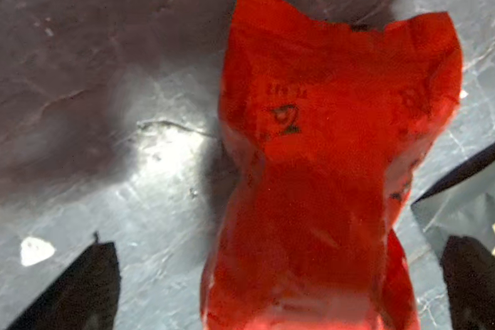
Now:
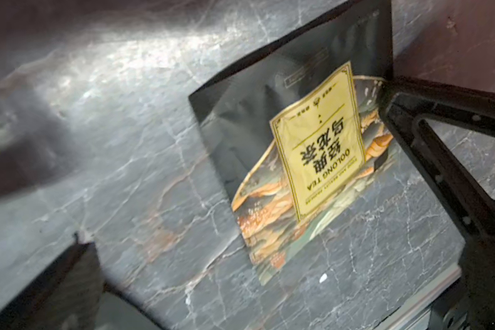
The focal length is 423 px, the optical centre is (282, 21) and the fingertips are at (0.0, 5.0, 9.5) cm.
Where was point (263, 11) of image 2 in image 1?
[454, 126]
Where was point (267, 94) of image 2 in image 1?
[488, 201]
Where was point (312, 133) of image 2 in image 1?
out of view
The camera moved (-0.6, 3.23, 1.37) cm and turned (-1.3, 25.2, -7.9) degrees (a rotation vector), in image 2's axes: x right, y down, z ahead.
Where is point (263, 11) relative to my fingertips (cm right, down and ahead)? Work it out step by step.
In image 1: (454, 126)
Lens distortion: small
Corrected for the turn = (454, 126) rotated by (1.3, -25.2, 7.9) degrees = (245, 118)
Disparity in y = 118 - 11 = 107 px
Pixels from centre = 118 - 21 = 97 px
Depth = (focal length * move down - pixels from centre * move ahead) / disparity = (423 * 3.23 - 97 * 1.37) / 107 = (1366.29 - 132.89) / 107 = 1233.4 / 107 = 11.5 cm
Right of the camera = (x - centre x) * depth / focal length = (263 - 282) * 11.5 / 423 = -0.5 cm
Down from the camera = (y - centre y) * depth / focal length = (11 - 21) * 11.5 / 423 = -0.3 cm
Offset = (right, down, depth) - fingertips = (-0.5, -0.3, 11.5) - (0.0, 5.0, 9.5) = (-0.5, -5.3, 2.0) cm
Is that point where the fingertips would close? no
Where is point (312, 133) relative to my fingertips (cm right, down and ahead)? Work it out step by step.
In image 1: out of view, so can't triangulate
Depth by eye: about 15.5 cm
Right of the camera: about 1.1 cm
Down from the camera: about 3.8 cm
Offset = (right, down, depth) - fingertips = (1.1, 3.8, 15.5) - (0.0, 5.0, 9.5) = (1.1, -1.2, 6.0) cm
Is that point where the fingertips would close? no
